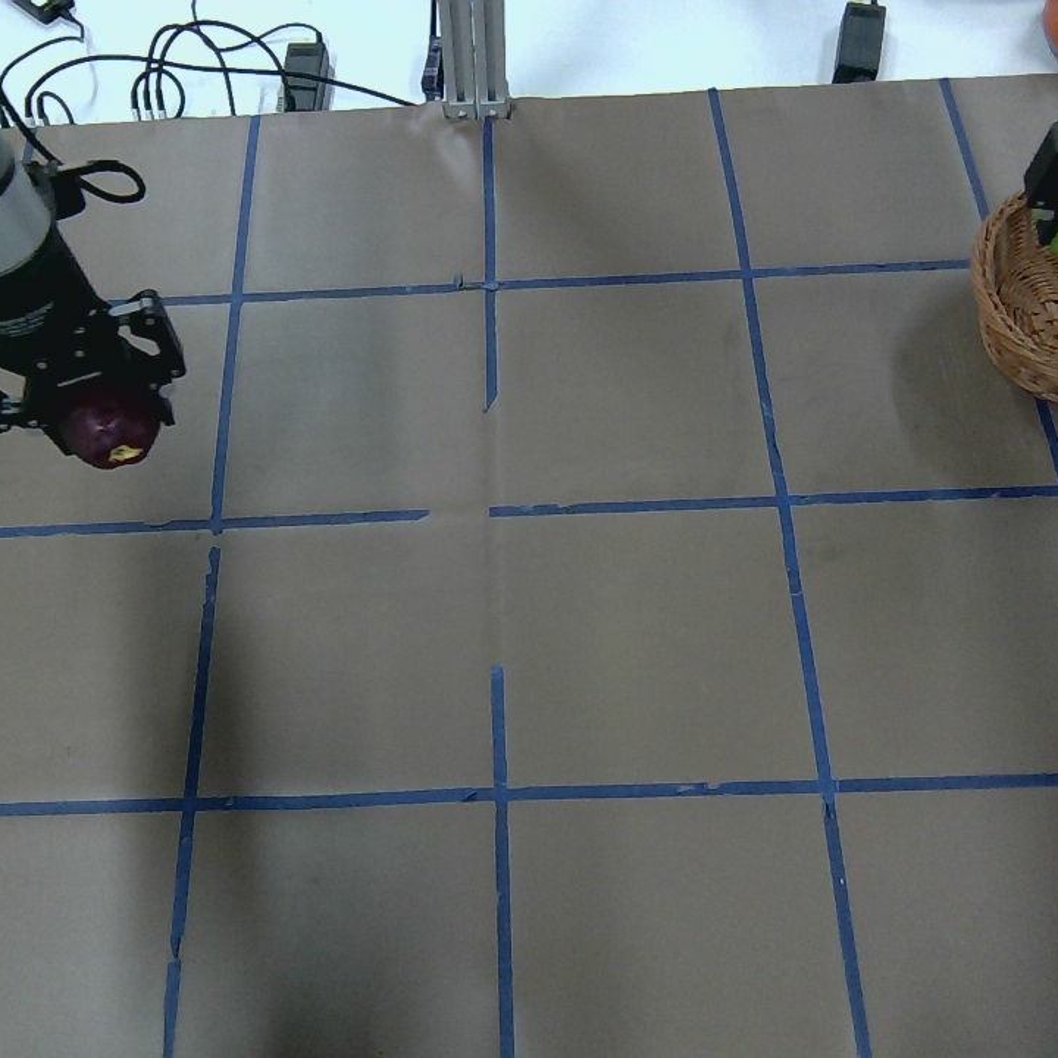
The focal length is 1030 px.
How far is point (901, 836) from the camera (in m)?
0.757
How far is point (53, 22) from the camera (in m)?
1.287
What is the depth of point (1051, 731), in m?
0.781
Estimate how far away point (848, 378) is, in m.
0.917
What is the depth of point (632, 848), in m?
0.766
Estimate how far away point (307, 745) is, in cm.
80.8
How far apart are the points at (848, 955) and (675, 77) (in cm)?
93.6
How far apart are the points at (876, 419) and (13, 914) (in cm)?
80.9
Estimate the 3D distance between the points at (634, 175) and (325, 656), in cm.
57.3
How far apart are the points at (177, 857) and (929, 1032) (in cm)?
55.0
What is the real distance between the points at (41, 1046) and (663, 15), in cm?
122.5
